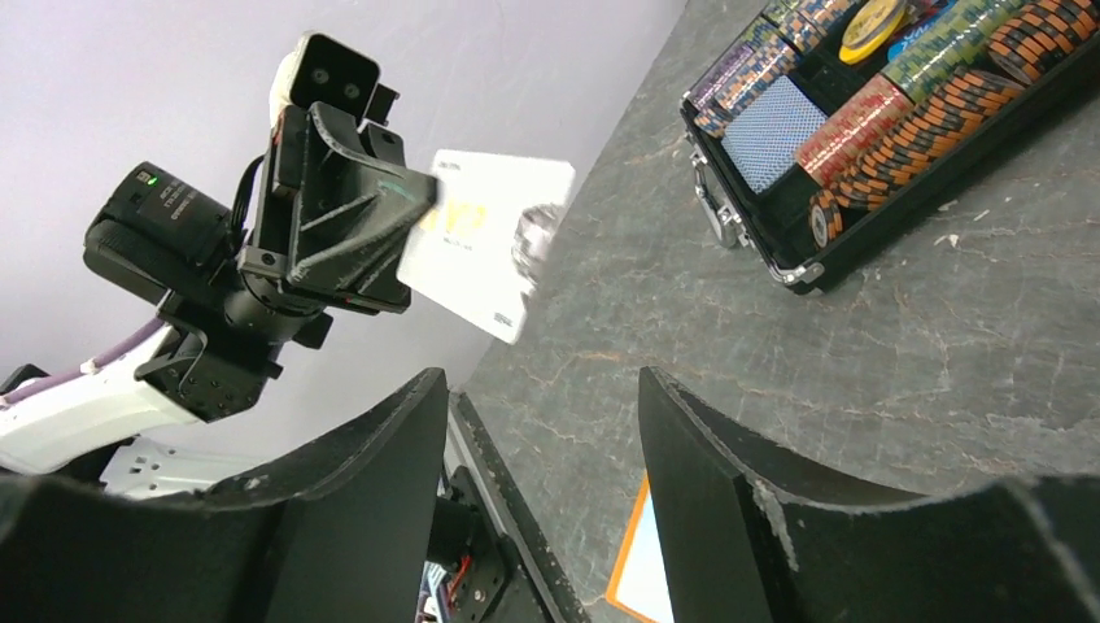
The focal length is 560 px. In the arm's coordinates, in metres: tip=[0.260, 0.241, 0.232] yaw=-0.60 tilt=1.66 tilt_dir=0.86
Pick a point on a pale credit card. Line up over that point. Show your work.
Pale credit card: at (475, 256)
Going straight down, the gripper lands at: (938, 587)
Gap right in the picture ≈ -0.011 m
Gap up in the picture ≈ 0.050 m
Picture right, in the arm's axes = (cos(yaw), sin(yaw)) = (cos(-0.60), sin(-0.60)) = (0.825, -0.565)
Picture up, in the arm's axes = (-sin(yaw), cos(yaw)) = (0.565, 0.825)
Move = gap right · picture right + gap up · picture up = -0.011 · (0.825, -0.565) + 0.050 · (0.565, 0.825) = (0.019, 0.047) m
Target = tip + move = (0.260, 0.241) + (0.019, 0.047) = (0.279, 0.288) m
Distance to move = √(0.019² + 0.047²) = 0.051 m
Lined up to begin with (within 0.02 m)? 0.051 ≥ 0.02, so no
